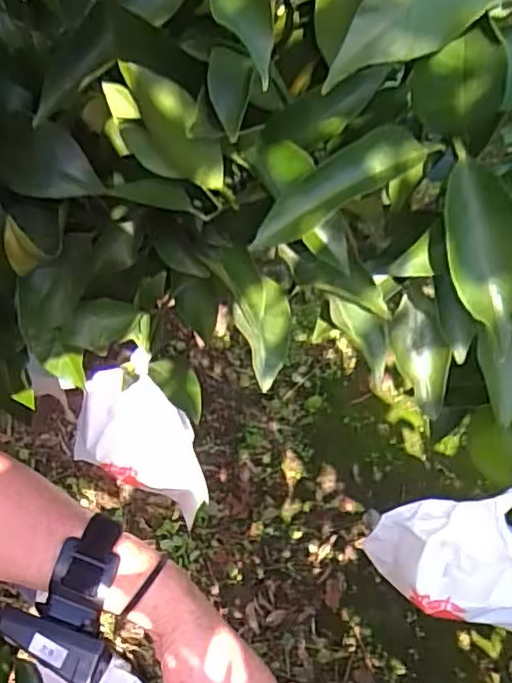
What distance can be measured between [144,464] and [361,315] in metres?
0.21

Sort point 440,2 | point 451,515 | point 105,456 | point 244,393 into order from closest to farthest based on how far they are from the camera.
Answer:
point 440,2
point 451,515
point 105,456
point 244,393

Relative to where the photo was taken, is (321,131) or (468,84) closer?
(468,84)

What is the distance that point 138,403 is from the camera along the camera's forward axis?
48.5cm

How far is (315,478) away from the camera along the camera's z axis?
133.0 centimetres

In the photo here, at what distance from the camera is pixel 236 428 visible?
4.571 feet

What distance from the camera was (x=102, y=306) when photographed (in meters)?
0.40

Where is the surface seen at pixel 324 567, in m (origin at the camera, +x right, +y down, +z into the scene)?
(0.136, 0.444, 1.216)

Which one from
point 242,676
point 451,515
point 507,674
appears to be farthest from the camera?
point 507,674

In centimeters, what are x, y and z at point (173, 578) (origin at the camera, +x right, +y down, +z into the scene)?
(-4.8, 14.0, 35.6)

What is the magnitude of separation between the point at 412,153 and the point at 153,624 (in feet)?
0.90

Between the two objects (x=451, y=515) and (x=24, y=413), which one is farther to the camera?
(x=24, y=413)

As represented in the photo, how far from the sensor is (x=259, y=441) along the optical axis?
138.0cm

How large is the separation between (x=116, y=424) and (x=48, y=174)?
19.8 centimetres

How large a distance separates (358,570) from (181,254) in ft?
3.28

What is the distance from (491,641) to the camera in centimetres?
113.0

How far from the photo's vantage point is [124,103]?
1.074 ft

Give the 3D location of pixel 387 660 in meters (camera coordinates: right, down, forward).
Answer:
(0.242, 0.579, 1.106)

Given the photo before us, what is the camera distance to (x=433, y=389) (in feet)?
1.20

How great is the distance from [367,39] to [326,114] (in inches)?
3.04

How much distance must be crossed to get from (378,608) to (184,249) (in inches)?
39.34

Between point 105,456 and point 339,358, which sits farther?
point 339,358

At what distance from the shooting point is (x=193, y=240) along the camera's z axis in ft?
1.23
